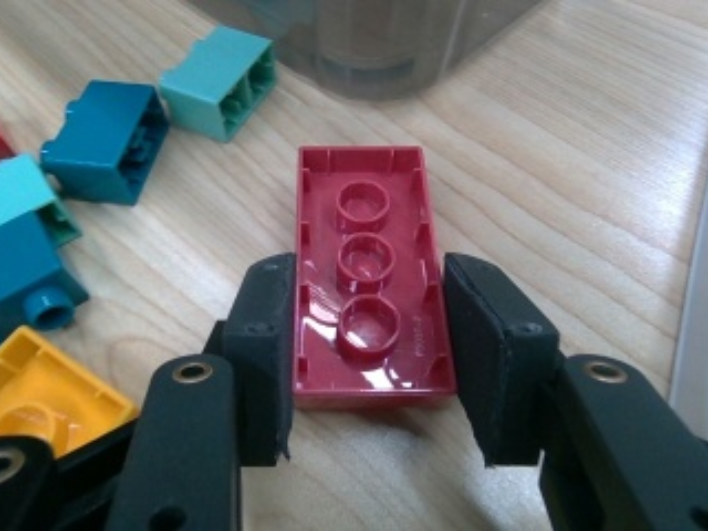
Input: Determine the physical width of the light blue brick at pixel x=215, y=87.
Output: Around 2 centimeters, I'd say.
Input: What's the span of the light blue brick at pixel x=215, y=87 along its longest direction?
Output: Looks like 3 centimeters.
